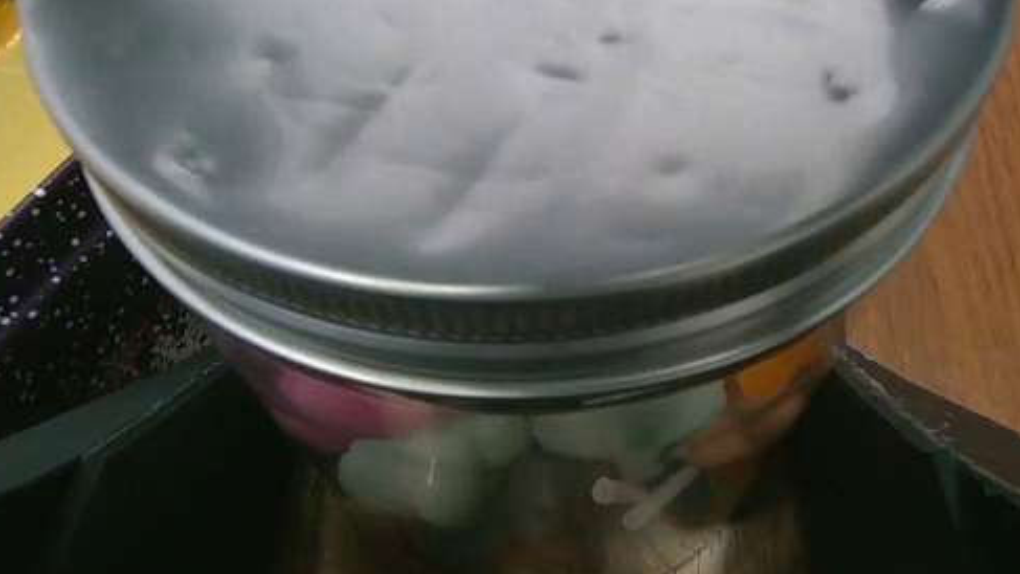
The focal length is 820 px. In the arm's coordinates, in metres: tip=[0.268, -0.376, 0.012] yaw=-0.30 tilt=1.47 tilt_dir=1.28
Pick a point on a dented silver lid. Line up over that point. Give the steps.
Dented silver lid: at (514, 7)
Spot straight below the gripper: (544, 336)
Gap right in the image ~ 0.005 m, ignoring height (the point only appears left of the landing spot because of the viewpoint)
Gap up in the image ~ -0.018 m, ignoring height (the point only appears above the landing spot because of the viewpoint)
Image right, in the arm's axes = (cos(yaw), sin(yaw)) = (cos(-0.30), sin(-0.30)) = (0.955, -0.296)
Image up, in the arm's axes = (-sin(yaw), cos(yaw)) = (0.296, 0.955)
Move = gap right * image right + gap up * image up = 0.005 * (0.955, -0.296) + (-0.018) * (0.296, 0.955) = (-0.001, -0.019) m
Goal = tip + move = (0.268, -0.376) + (-0.001, -0.019) = (0.267, -0.395) m
Distance to move = sqrt((-0.001)**2 + (-0.019)**2) = 0.019 m
Lined up to begin with (within 0.02 m)? 0.019 < 0.02, so yes
